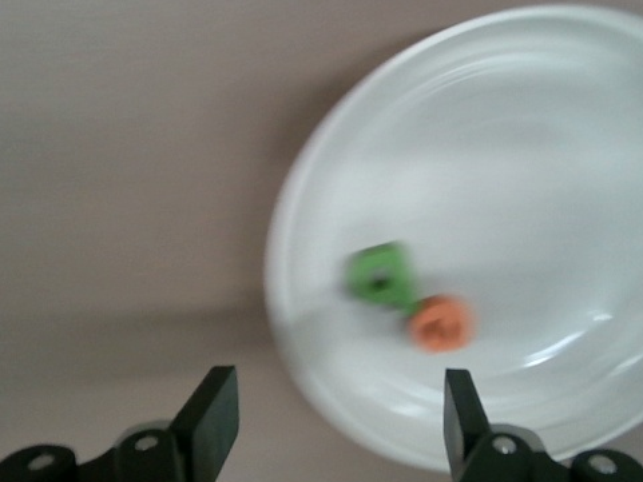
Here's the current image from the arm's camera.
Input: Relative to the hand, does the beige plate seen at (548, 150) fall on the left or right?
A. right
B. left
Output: A
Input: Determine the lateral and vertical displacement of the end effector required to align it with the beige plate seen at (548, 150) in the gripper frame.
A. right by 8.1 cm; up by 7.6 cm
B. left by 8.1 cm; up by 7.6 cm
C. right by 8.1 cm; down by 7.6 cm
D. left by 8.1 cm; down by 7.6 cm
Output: A
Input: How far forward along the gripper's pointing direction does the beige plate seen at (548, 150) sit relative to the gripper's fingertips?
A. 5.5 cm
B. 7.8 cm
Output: A
